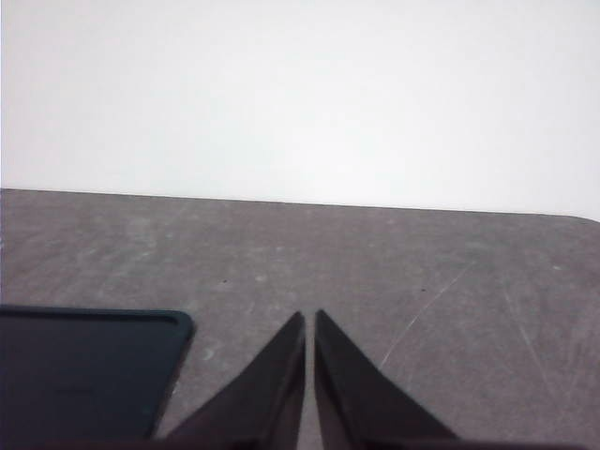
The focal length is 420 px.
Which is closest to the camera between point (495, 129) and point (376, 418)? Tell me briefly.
Of point (495, 129) and point (376, 418), the shallower in depth is point (376, 418).
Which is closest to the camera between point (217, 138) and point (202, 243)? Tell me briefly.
Of point (217, 138) and point (202, 243), the shallower in depth is point (202, 243).
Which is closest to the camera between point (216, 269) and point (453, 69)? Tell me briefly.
Of point (216, 269) and point (453, 69), the shallower in depth is point (216, 269).
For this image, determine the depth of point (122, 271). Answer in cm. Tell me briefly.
The distance from the camera to point (122, 271) is 48.5 cm.
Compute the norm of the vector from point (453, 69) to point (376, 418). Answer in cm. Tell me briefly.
Measured in 3D, the distance from point (453, 69) to point (376, 418) is 68.0 cm.
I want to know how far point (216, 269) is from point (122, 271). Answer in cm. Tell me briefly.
Straight-line distance, point (216, 269) to point (122, 271): 10.4 cm.
